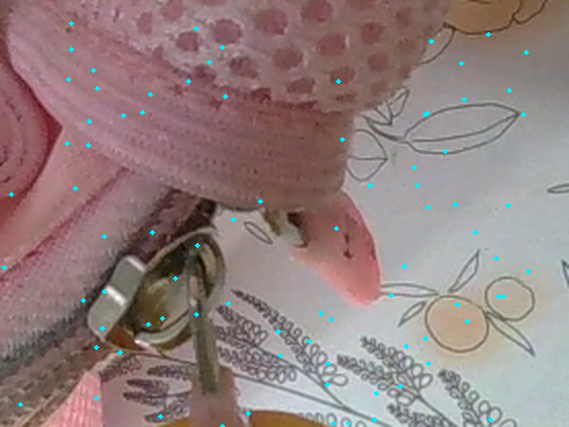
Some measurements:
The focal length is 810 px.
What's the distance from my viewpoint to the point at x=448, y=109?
Roughly 149 mm
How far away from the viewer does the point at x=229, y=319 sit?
Roughly 173 mm
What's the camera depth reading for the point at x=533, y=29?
Roughly 142 mm
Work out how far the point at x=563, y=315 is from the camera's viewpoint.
Roughly 147 mm
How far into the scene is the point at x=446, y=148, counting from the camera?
Roughly 151 mm
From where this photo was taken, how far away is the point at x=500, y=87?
Roughly 146 mm
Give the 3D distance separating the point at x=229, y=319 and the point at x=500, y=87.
Roughly 73 mm
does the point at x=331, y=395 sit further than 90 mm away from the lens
Yep
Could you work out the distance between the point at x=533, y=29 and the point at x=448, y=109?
Roughly 20 mm
